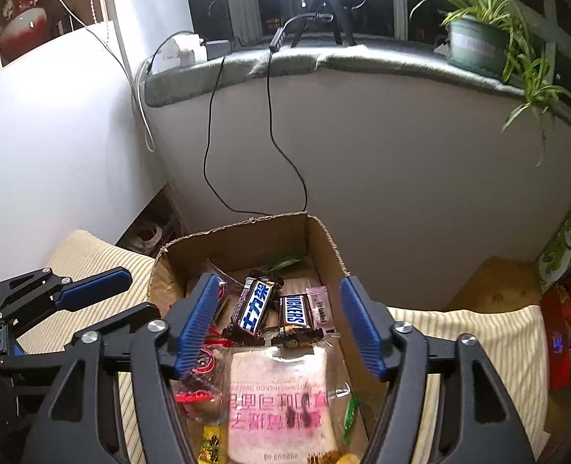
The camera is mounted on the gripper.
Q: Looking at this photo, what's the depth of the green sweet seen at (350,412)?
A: ~14.2 cm
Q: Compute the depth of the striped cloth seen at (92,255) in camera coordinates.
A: ~31.2 cm
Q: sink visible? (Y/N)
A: N
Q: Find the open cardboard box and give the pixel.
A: (324,244)
